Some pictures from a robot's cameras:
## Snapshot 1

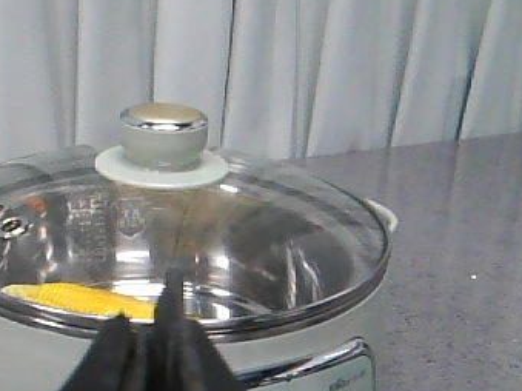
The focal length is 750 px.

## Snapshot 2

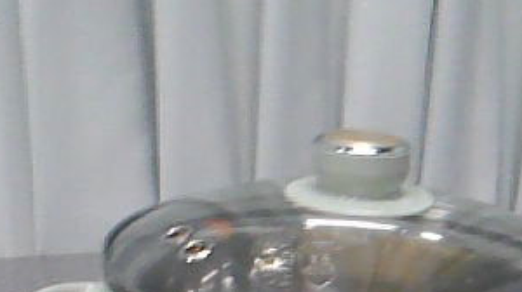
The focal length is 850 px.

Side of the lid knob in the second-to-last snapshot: left.
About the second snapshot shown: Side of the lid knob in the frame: right.
